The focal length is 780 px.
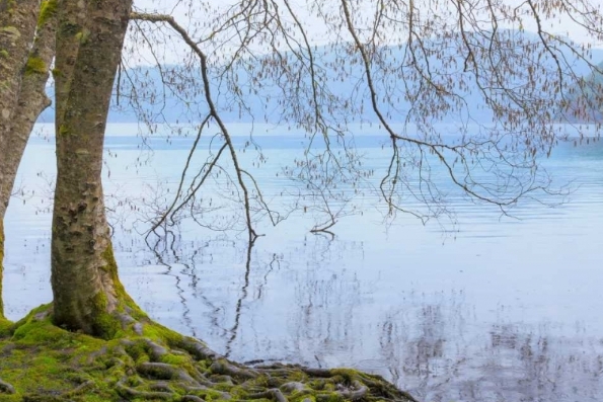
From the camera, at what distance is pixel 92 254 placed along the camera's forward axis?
7459 mm

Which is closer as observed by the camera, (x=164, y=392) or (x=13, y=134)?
(x=164, y=392)

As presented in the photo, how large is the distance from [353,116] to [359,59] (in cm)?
117

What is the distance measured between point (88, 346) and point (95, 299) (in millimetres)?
542

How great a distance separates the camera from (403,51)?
10935 mm

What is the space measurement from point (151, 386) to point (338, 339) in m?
6.80

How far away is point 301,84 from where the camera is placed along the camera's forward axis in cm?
1307

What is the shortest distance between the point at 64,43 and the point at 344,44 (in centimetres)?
464

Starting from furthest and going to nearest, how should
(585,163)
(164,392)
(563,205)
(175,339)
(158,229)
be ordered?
(585,163) > (563,205) > (158,229) > (175,339) > (164,392)

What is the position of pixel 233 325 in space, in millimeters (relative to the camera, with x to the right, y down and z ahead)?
(-1247, 2293, 14460)

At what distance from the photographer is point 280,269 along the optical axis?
2038 cm

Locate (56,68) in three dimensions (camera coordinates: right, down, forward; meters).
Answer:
(-2.57, -1.39, 8.27)

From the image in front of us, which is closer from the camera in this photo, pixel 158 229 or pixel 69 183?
pixel 69 183

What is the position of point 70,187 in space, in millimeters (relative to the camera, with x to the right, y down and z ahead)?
(-2082, -119, 7129)

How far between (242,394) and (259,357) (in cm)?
524

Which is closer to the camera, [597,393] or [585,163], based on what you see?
[597,393]

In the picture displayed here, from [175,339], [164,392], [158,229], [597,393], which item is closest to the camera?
[164,392]

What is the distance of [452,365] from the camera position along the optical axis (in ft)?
37.6

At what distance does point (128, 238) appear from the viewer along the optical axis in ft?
85.2

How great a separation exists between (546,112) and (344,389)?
475 cm

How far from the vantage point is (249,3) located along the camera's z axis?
1242 cm

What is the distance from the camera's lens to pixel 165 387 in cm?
668

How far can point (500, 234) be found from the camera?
2562 centimetres
